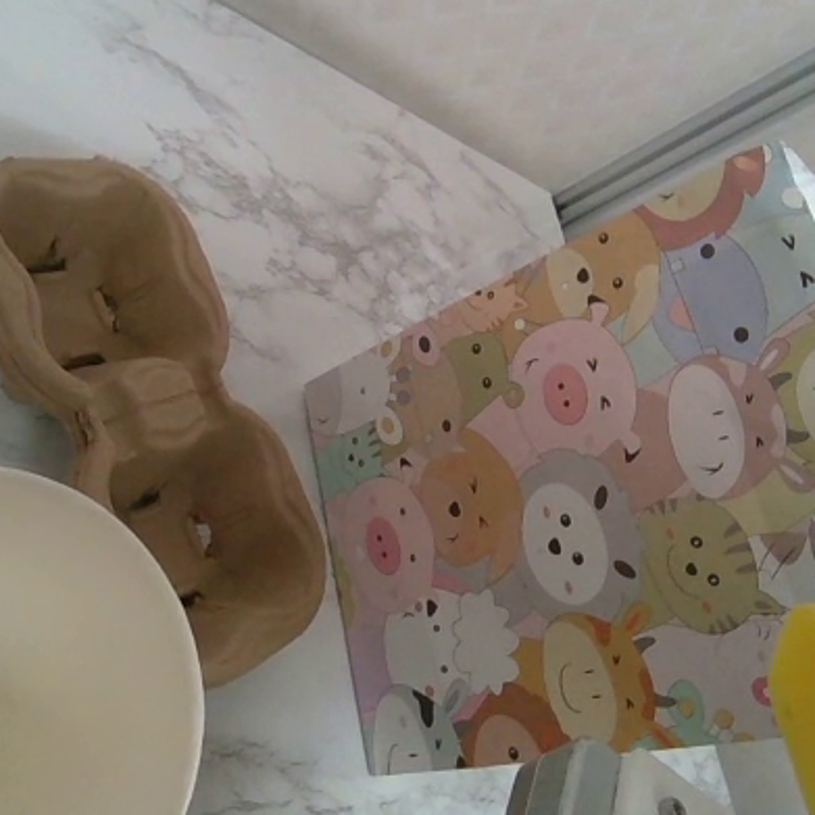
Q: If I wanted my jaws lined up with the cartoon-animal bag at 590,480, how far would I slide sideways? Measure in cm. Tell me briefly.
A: Close to 9.2cm to the right.
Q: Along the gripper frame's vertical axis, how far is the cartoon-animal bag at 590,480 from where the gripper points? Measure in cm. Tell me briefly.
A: It's 12.9cm down in the gripper's frame.
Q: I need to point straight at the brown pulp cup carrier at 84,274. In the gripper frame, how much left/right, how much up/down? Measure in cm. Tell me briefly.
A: You'd move 12.8cm to the left and 6.3cm down.
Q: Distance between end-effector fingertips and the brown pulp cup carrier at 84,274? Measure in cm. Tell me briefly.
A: Around 30.5cm, I'd say.
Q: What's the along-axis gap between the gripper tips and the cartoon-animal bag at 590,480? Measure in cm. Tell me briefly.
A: Close to 20.8cm.
